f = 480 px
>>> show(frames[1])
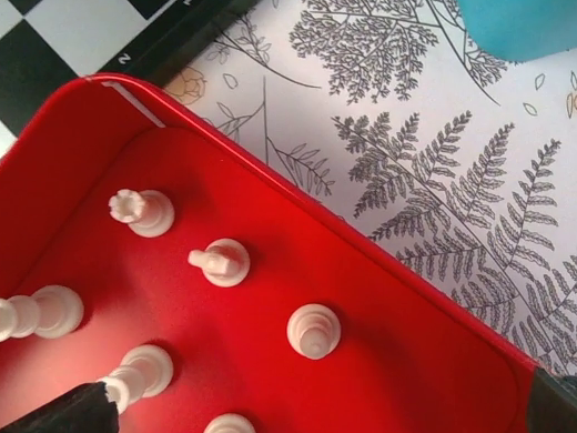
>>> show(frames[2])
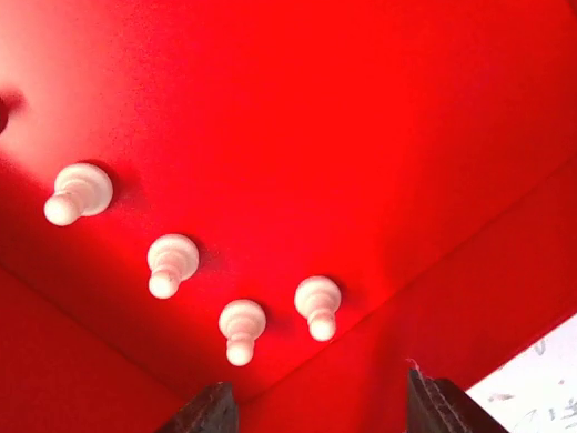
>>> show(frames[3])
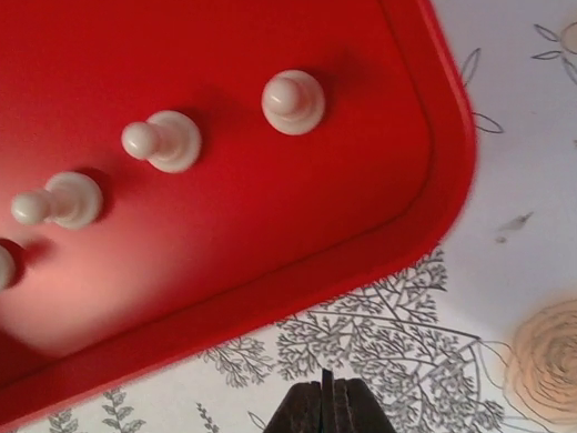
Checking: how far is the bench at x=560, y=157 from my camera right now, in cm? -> 12.2
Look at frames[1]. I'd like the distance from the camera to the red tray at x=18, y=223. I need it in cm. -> 15.9
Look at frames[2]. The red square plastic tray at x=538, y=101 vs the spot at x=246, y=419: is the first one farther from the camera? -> No
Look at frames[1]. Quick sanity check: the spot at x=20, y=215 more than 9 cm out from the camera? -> Yes
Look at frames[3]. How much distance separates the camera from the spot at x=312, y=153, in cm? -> 12.9
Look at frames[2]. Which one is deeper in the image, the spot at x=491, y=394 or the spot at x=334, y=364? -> spot at x=491, y=394
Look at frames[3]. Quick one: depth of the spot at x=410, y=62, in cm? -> 12.2
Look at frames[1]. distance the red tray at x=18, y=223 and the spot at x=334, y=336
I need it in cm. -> 11.3
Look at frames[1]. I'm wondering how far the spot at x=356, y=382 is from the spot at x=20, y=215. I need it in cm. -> 12.9
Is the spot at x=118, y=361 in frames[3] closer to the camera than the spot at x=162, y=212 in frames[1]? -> Yes
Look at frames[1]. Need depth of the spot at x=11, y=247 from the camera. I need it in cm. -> 16.4
